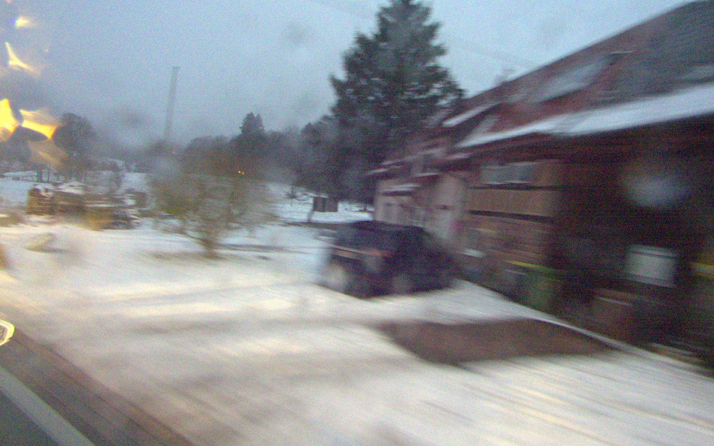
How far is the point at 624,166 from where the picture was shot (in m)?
8.30

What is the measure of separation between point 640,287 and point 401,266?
16.3ft

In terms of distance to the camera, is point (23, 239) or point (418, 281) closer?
point (418, 281)

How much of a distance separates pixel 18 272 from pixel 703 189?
1203 centimetres

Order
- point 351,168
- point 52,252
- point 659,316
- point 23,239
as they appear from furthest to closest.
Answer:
point 351,168, point 23,239, point 52,252, point 659,316

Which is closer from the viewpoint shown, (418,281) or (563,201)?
(418,281)

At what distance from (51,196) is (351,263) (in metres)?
21.5

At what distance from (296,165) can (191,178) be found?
20.0 m

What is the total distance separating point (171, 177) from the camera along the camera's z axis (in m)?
8.91

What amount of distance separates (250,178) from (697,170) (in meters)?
10.0

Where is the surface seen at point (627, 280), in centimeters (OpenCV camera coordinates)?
(579, 98, 791)

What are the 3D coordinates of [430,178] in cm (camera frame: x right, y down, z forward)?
(319, -235, 1628)

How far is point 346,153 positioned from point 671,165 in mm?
19310

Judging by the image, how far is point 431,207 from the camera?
16.7 metres

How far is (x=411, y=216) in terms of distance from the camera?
1848cm

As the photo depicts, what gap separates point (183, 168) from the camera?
353 inches

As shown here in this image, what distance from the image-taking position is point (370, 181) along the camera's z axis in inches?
960

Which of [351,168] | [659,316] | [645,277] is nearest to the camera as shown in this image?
[659,316]

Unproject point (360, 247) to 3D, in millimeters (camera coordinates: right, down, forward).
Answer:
(44, 304, 8067)

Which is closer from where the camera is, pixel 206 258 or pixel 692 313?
pixel 692 313

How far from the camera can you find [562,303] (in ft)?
31.0

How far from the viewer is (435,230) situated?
52.3 ft

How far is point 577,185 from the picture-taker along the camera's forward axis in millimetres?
9387
